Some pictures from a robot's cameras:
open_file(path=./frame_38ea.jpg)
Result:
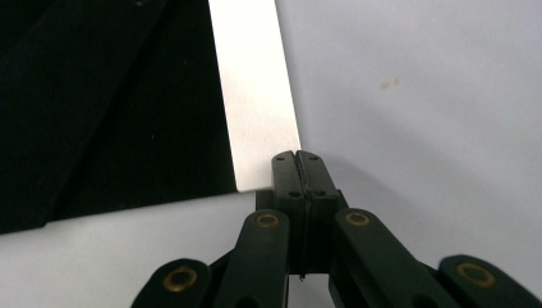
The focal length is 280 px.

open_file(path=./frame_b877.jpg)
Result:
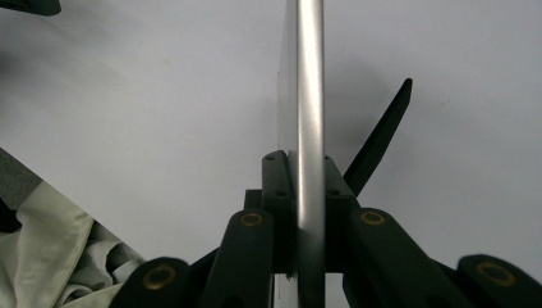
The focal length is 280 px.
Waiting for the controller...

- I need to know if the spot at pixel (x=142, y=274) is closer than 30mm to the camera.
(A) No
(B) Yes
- (A)
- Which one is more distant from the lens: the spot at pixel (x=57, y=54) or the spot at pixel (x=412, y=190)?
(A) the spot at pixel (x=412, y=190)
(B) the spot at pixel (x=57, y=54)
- (B)
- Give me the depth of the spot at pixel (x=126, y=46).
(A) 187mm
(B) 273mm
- (B)
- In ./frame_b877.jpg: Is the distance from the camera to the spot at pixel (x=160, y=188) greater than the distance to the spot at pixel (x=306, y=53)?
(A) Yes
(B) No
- (A)
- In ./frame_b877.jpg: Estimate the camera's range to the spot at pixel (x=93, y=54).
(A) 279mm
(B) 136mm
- (A)
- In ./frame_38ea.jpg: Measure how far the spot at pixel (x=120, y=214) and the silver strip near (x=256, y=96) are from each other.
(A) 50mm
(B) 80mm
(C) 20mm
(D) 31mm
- (B)
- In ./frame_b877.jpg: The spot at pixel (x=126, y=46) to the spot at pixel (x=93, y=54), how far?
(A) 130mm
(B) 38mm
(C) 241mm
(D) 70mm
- (B)
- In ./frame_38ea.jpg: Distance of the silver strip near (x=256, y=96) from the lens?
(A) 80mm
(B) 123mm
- (B)
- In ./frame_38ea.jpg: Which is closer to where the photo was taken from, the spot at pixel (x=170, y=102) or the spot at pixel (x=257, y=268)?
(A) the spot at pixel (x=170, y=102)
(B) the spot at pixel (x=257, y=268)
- (B)
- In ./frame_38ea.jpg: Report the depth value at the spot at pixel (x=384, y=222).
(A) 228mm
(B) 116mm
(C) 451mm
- (B)
